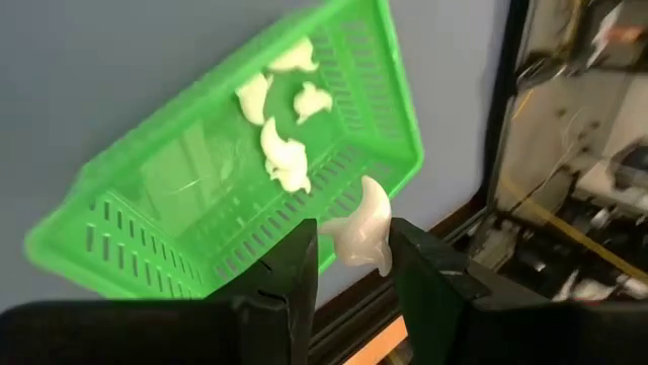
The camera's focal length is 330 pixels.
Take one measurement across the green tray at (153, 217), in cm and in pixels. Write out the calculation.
Actual size ≈ 15.7 cm
Edge pixels: (40, 266), (403, 72)
Size in the image = √((403 - 40)² + (266 - 72)²) = 412 px
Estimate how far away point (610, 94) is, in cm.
319.5
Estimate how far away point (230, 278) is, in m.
0.188
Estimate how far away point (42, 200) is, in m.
0.136
